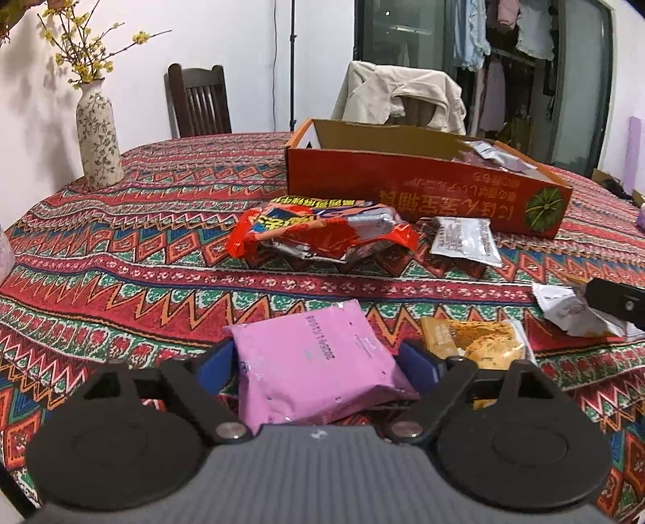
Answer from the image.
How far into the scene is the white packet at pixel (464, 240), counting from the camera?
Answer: 23.7 centimetres
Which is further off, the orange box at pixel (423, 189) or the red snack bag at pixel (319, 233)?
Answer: the orange box
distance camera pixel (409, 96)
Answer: 106.2 centimetres
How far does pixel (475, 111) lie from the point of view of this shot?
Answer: 258.0 centimetres
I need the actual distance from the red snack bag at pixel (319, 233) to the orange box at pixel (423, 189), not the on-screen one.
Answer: 12.9 centimetres
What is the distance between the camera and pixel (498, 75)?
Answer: 239.9 centimetres
